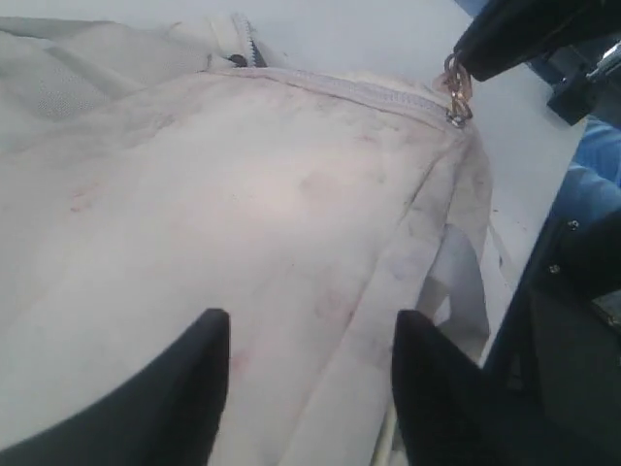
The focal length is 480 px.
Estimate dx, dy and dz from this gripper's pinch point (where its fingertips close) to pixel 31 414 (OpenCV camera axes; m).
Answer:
(-0.108, 0.046, 0.065)

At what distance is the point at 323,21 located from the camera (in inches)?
19.55

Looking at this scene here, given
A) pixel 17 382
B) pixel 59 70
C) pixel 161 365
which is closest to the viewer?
pixel 161 365

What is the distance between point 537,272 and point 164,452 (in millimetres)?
424

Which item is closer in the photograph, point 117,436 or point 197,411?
point 117,436

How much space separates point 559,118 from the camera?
576mm

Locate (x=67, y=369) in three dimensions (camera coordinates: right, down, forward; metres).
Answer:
(-0.098, 0.064, 0.196)

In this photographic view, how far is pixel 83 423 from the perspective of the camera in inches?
2.71

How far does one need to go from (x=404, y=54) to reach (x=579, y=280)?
0.929ft

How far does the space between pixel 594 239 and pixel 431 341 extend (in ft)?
1.241

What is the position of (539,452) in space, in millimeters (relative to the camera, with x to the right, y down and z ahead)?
(30, 32, 64)

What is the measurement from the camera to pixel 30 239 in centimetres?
22.8

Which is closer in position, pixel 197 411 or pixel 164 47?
pixel 197 411

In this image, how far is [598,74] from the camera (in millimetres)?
567

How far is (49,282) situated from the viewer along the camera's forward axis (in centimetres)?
21.5

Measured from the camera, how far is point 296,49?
0.459 meters

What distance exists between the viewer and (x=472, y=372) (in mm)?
88

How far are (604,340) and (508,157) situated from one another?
19.4 centimetres

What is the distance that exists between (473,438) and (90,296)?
0.615 ft

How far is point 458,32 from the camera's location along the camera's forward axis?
1.918 feet

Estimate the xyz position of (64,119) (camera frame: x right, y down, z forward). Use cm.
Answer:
(-16.3, -6.1, 32.2)

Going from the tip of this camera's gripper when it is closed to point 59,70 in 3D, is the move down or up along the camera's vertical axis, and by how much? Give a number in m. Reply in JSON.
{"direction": "up", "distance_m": 0.132}

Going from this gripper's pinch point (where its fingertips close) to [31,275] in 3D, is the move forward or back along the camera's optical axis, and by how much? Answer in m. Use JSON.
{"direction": "forward", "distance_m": 0.097}

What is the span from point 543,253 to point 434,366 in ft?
1.318

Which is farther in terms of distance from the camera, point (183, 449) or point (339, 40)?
point (339, 40)

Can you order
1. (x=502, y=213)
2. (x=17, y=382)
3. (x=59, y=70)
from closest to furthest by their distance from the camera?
(x=17, y=382) → (x=59, y=70) → (x=502, y=213)

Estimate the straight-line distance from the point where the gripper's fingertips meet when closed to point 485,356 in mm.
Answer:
300
